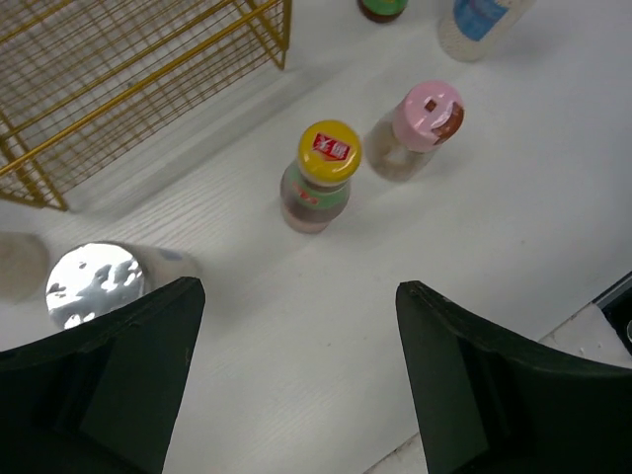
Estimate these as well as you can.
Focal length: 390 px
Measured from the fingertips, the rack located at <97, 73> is 13.9 in away.
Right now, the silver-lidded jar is 5.3 in from the gripper tips.
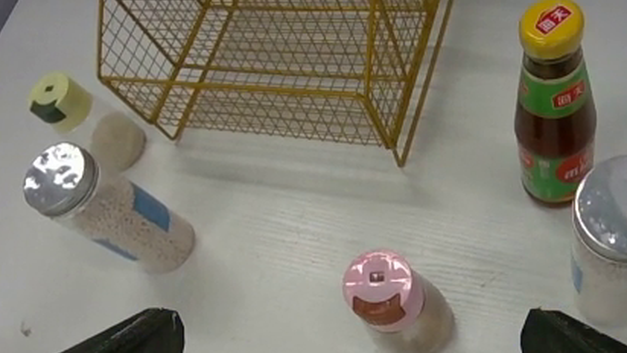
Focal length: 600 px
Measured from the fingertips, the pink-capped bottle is 9.3 in away.
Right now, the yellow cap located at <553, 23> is 9.2 in from the gripper tips.
